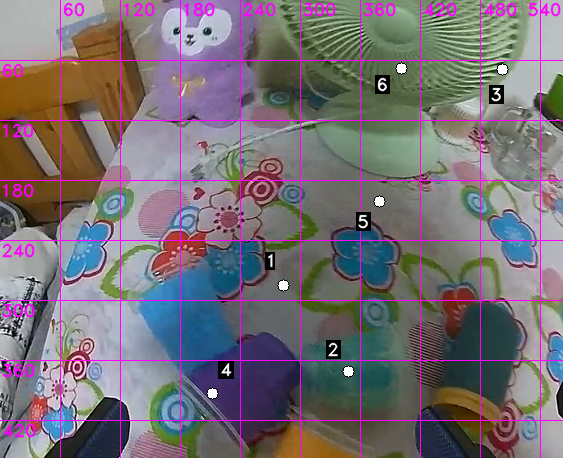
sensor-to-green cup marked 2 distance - 22.9 centimetres.
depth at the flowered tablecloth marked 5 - 39.7 centimetres.
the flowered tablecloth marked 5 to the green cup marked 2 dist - 22.4 centimetres.
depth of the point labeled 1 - 33.1 centimetres.
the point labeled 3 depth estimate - 24.4 centimetres.
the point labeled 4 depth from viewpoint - 20.7 centimetres.
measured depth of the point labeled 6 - 26.4 centimetres.
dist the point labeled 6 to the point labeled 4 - 29.5 centimetres.
